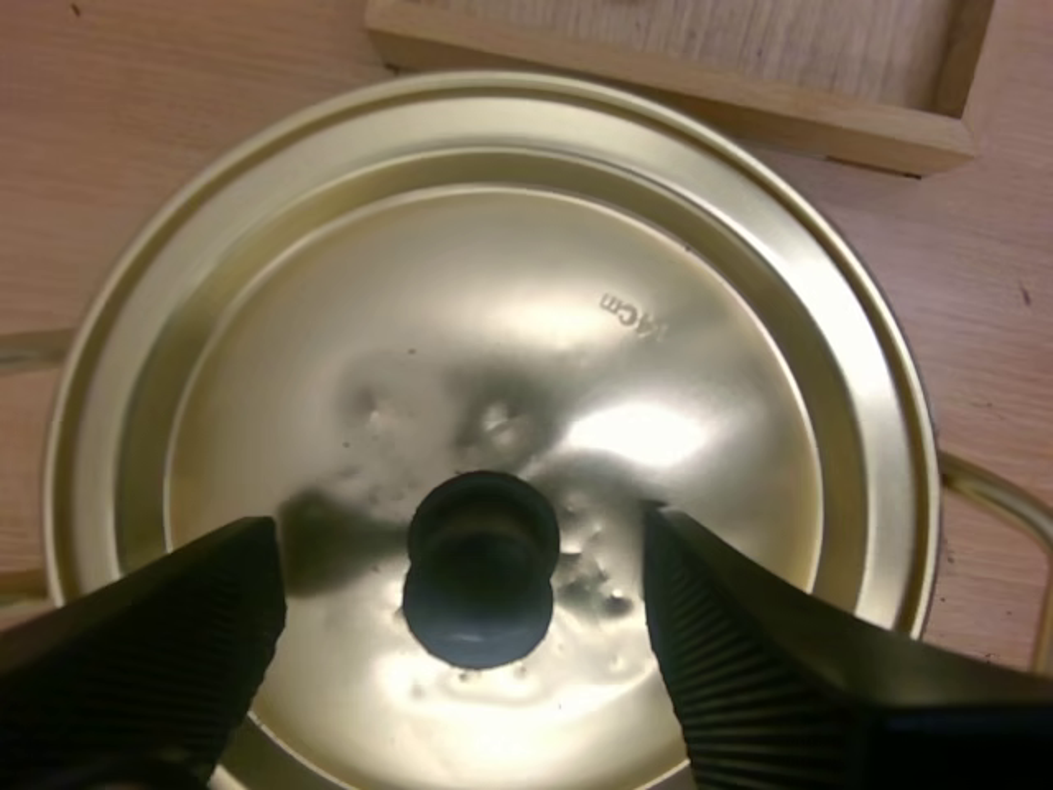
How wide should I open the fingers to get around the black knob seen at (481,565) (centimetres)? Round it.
roughly 2 cm

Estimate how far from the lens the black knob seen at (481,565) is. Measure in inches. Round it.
The depth is 4 in.

